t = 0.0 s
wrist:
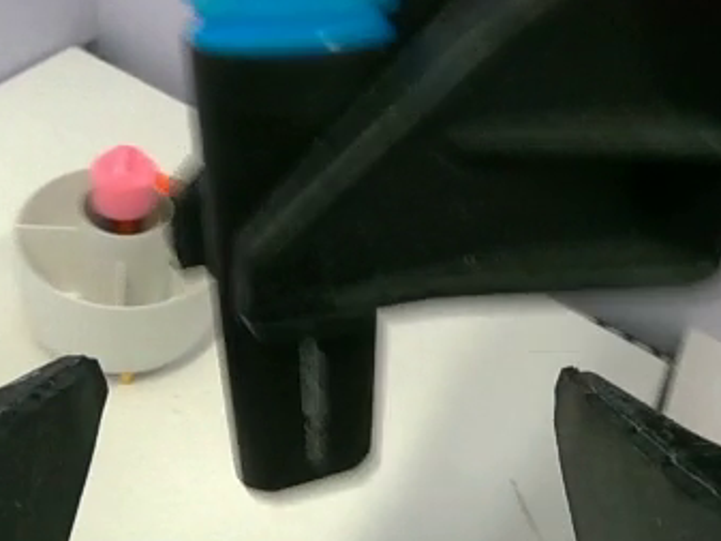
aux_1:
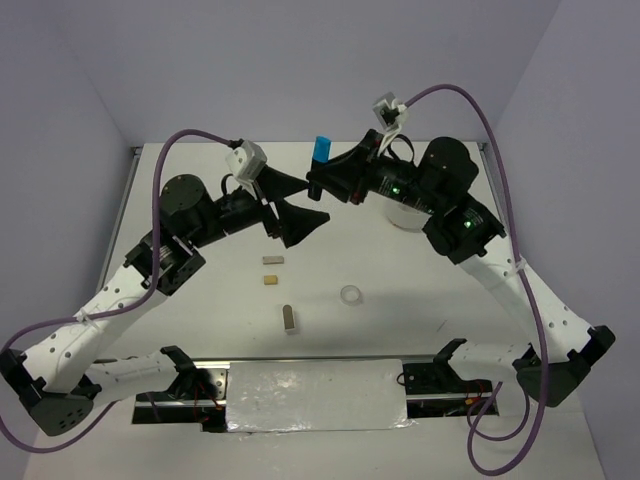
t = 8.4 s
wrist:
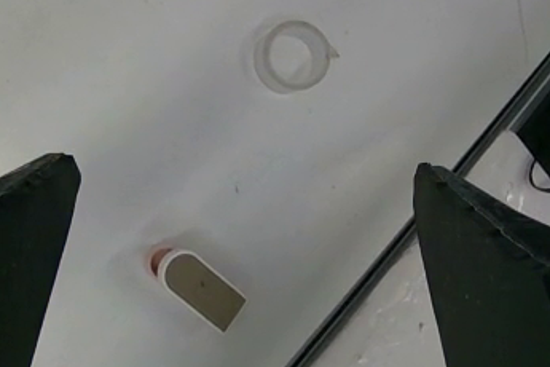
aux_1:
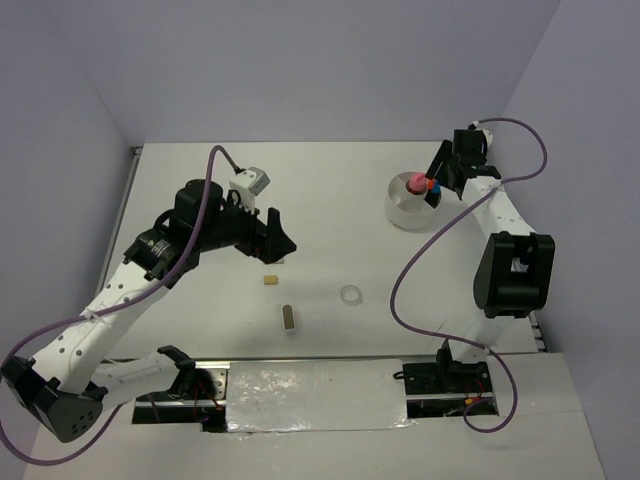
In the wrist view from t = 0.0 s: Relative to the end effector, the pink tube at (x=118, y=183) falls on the left.
